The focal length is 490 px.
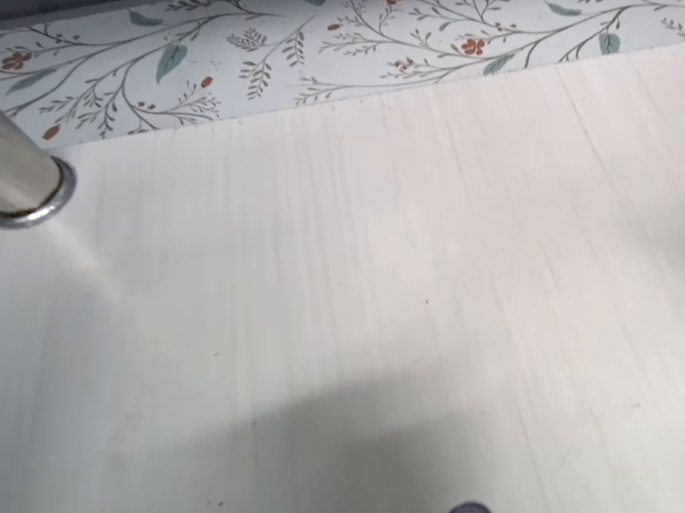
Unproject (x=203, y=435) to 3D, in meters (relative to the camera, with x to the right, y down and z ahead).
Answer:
(-0.038, 0.049, 0.158)

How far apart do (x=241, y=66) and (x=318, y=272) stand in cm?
20.7

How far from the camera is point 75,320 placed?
0.187 m

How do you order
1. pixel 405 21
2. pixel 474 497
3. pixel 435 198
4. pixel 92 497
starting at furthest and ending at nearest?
pixel 405 21 > pixel 435 198 > pixel 92 497 > pixel 474 497

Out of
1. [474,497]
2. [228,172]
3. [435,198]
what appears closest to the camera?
[474,497]

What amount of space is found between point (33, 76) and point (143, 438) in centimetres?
28.0

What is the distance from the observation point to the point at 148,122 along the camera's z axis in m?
0.329

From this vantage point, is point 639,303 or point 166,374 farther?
point 166,374

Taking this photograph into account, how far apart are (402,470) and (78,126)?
28.4 centimetres

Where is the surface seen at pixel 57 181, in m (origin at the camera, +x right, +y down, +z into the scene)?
(-0.098, -0.025, 0.215)

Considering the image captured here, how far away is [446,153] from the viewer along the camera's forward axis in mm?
194

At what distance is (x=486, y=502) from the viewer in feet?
0.427

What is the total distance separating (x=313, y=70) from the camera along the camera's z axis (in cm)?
33.0

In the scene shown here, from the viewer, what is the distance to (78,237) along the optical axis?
20.5 centimetres

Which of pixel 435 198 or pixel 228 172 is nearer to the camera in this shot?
pixel 435 198

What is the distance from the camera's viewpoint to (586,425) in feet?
0.436

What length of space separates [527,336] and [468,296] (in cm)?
2.3

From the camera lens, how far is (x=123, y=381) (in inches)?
6.78

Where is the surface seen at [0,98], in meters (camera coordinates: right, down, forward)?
(-0.191, -0.086, 0.358)

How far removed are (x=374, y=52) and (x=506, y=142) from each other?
16.6cm

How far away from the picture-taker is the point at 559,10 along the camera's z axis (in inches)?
12.79

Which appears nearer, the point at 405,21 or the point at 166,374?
the point at 166,374

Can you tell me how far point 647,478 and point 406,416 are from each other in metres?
0.072
